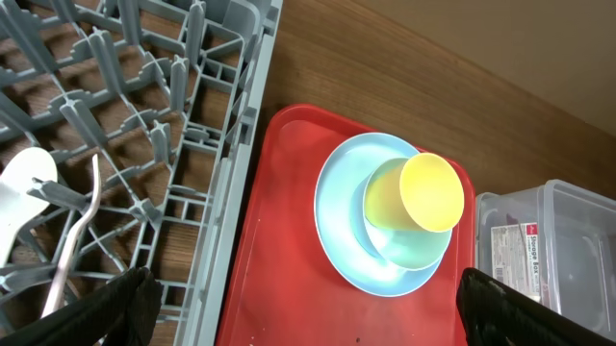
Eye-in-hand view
**Question:** How far must the arm move sideways so the gripper is aligned with the white spoon at pixel column 31, row 164?
**Answer:** Left 19.7 centimetres

**Question:** I'm aiming for the red tray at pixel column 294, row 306: left or right from here?
**Answer:** Left

**Question:** Along the approach direction, how far is the white spoon at pixel column 31, row 164 past the fingertips?
**Answer:** 12.9 centimetres

**Question:** please estimate depth for the red tray
**Answer:** 30.9 centimetres

**Question:** What up/down adjustment of the end effector, in its own frame, centers it on the red tray?
**Answer:** Down 18.2 centimetres

